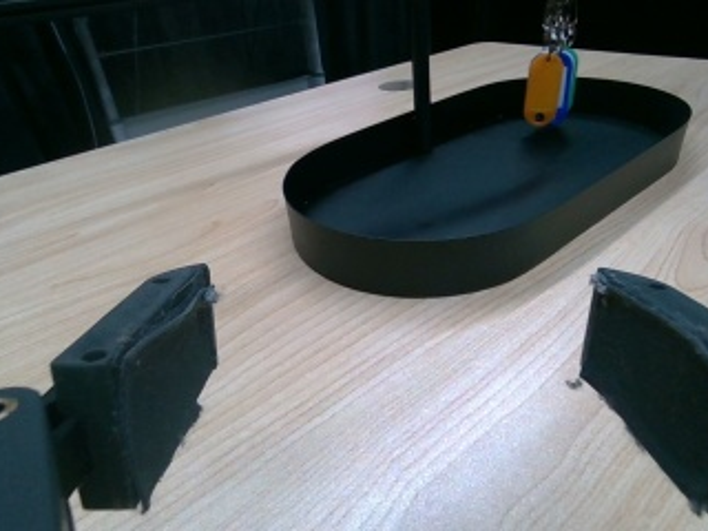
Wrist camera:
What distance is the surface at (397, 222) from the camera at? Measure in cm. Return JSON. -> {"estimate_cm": 28.2}
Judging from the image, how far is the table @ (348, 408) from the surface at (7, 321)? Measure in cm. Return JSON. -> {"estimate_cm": 18.7}
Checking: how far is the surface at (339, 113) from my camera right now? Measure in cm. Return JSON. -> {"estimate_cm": 48.3}
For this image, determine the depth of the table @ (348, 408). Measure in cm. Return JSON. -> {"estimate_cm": 17.4}
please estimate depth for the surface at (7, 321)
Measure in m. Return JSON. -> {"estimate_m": 0.240}
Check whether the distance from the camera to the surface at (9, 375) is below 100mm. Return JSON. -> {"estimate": false}
